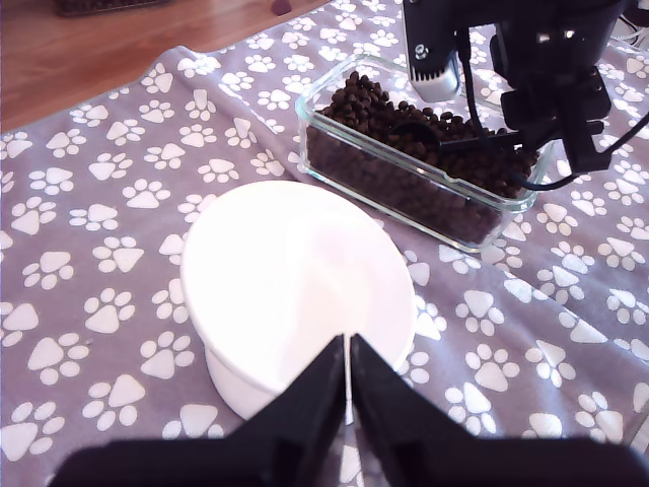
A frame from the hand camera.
how far away is the spot at pixel (597,422) from the camera in this shot
Tell me briefly. Answer: Roughly 283 millimeters.
From the camera, how far is the dish at (416,194)? Tell me briefly. Answer: Close to 338 millimeters.
What's the camera depth reading for the food bowl at (295,275)? Answer in a sentence. Answer: I'd say 278 millimeters.
closer one? the spot at pixel (80,79) / the spot at pixel (414,455)
Answer in a sentence. Answer: The spot at pixel (414,455) is nearer the lens.
Guess how far the spot at pixel (469,375) is from the lens. Answer in a sentence. Answer: I'd estimate 292 millimeters.
distance from camera to the spot at pixel (122,394)? Tell me briefly. Answer: About 266 millimeters.
